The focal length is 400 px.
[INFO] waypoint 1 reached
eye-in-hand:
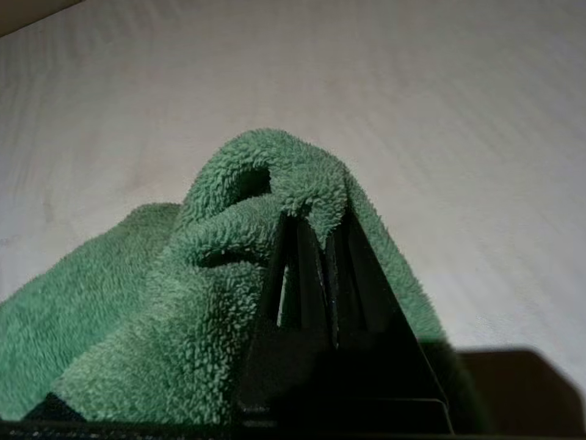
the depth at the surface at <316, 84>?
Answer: That's 22.0 centimetres.
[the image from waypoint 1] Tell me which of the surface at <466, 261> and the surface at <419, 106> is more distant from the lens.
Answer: The more distant is the surface at <419, 106>.
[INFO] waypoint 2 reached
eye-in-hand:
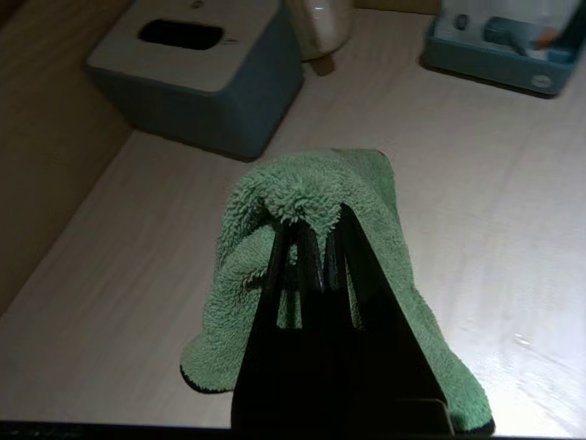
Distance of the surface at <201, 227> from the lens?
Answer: It's 35.4 centimetres away.
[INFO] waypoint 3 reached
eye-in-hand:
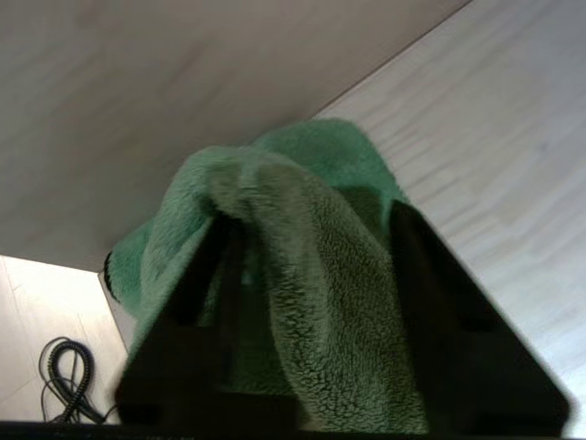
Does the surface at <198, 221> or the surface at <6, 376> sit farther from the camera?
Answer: The surface at <6, 376> sits farther back.
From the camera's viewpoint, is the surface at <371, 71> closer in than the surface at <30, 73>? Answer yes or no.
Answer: no
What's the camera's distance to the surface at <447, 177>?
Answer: That's 20.0 centimetres.
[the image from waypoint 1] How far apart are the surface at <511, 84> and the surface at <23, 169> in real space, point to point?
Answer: My estimate is 28.3 centimetres.
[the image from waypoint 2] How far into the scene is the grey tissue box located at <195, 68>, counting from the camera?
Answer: 31.2 centimetres from the camera.
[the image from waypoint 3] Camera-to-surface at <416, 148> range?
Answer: Close to 20.9 centimetres.
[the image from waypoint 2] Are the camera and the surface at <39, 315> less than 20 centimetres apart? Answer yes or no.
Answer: no
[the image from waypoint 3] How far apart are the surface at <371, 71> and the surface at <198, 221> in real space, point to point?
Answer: Roughly 16.5 centimetres in a straight line.
